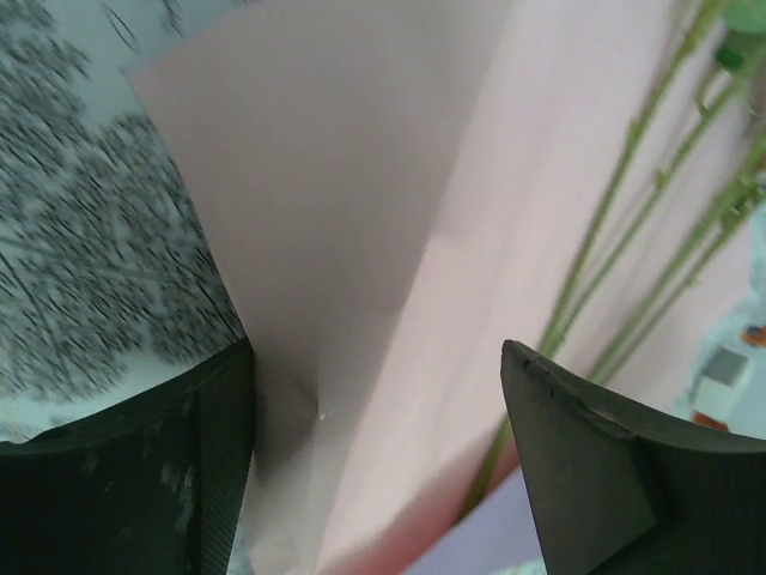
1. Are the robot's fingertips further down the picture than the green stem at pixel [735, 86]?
yes
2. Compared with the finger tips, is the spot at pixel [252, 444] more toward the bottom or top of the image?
bottom
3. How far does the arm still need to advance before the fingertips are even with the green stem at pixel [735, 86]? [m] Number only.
0.221
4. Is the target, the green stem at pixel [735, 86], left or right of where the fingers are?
right
